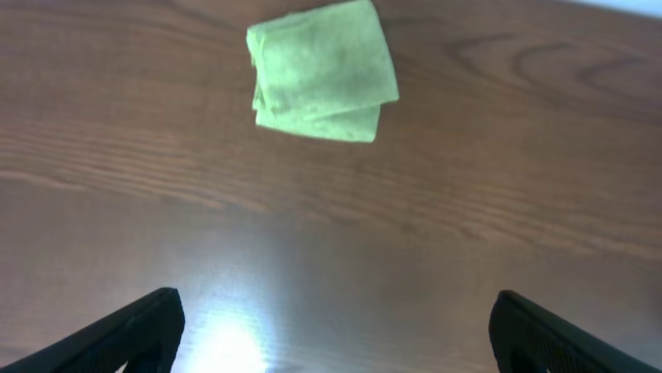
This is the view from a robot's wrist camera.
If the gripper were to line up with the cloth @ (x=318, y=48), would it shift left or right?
Left.
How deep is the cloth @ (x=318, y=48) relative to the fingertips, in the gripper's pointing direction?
0.35 m.
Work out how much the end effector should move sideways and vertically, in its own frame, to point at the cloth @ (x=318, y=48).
0.02 m to the left, 0.05 m up.
